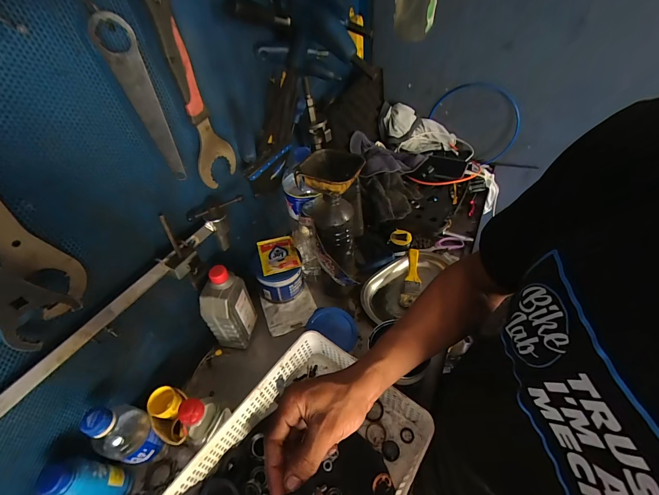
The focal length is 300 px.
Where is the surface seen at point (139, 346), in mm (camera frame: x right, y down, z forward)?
(-285, 149, 454)

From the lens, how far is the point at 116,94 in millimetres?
343

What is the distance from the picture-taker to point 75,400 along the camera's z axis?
0.392m

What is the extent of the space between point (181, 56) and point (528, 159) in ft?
3.006

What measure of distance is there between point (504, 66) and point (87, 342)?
100.0 centimetres

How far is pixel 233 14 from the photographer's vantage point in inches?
16.26

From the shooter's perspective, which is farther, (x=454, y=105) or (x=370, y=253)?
(x=454, y=105)

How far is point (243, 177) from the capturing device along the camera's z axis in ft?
1.779

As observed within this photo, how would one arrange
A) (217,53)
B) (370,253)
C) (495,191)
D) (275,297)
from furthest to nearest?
(495,191), (370,253), (275,297), (217,53)

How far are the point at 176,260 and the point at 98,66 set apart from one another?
0.241m

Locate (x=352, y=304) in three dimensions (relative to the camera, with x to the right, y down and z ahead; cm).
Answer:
(5.1, 12.5, 66.9)

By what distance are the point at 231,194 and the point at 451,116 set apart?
28.01 inches

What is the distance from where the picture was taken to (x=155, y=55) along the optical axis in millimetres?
372

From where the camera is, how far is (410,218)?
757mm

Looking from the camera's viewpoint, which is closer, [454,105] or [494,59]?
[494,59]

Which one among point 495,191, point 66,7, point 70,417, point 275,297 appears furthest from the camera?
point 495,191

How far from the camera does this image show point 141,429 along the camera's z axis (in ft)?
1.402

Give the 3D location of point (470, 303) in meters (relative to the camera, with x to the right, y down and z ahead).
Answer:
(0.189, 0.075, 0.405)

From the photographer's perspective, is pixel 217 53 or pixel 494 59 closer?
pixel 217 53

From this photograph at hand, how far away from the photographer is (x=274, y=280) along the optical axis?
616 millimetres

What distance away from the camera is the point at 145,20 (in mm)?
342

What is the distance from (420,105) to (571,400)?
2.887ft

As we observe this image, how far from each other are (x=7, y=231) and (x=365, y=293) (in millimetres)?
544
